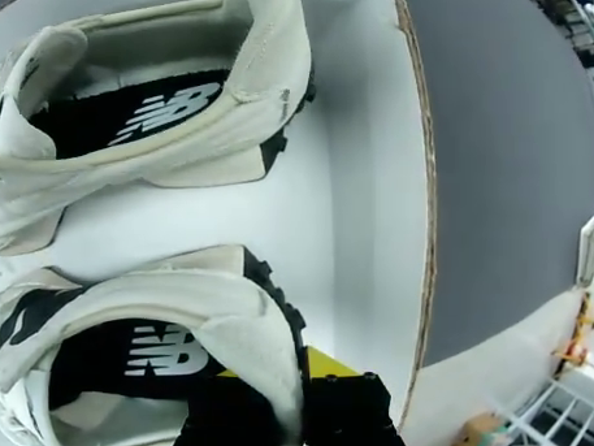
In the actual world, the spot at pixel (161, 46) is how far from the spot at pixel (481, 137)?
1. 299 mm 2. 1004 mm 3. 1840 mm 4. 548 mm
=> 1
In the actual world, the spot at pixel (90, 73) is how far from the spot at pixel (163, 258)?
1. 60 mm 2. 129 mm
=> 2
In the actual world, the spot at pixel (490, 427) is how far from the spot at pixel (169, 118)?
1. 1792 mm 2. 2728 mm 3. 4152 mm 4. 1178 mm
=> 2
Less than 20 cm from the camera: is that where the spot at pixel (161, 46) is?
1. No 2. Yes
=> 2
